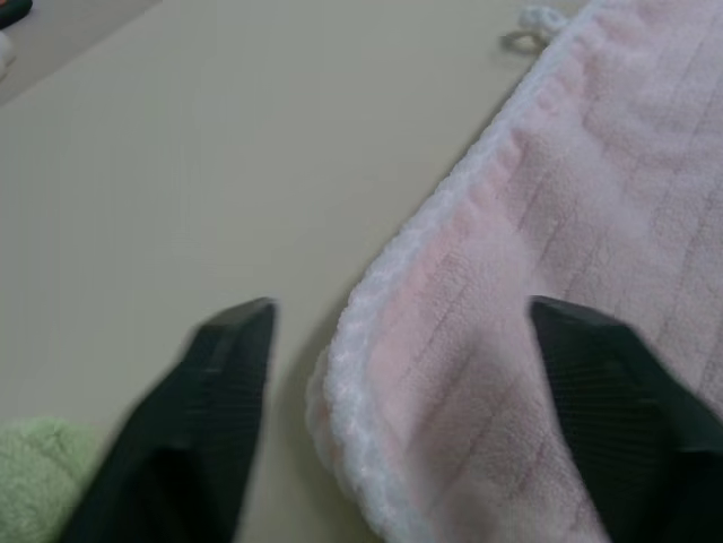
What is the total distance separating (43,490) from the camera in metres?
0.11

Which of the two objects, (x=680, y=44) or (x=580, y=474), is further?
(x=680, y=44)

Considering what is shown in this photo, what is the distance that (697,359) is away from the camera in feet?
0.38

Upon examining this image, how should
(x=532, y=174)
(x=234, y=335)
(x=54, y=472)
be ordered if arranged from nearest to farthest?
(x=234, y=335)
(x=54, y=472)
(x=532, y=174)

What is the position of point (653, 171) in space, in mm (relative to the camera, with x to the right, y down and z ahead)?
(102, -36, 155)

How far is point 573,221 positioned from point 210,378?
12.6cm

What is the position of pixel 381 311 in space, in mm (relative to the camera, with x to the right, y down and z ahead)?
(6, 11, 130)

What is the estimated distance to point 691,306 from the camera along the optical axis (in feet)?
0.41

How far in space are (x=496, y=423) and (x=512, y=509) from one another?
0.02 meters

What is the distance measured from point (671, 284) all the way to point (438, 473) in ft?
0.29

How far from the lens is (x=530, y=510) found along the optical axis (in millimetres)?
98

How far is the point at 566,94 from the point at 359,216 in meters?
0.10

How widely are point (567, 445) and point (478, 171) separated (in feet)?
0.34

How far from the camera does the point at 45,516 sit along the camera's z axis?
0.10 m

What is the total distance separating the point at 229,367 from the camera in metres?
0.07

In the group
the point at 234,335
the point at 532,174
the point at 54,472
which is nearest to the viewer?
the point at 234,335

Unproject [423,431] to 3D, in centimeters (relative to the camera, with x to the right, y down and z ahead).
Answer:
(1.5, 3.9, 11.1)

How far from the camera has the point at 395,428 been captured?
0.11 meters

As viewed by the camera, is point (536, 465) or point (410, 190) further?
point (410, 190)

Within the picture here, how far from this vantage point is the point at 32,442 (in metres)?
0.12

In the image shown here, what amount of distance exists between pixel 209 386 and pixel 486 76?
0.20 metres

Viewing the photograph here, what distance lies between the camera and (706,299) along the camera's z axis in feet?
0.41
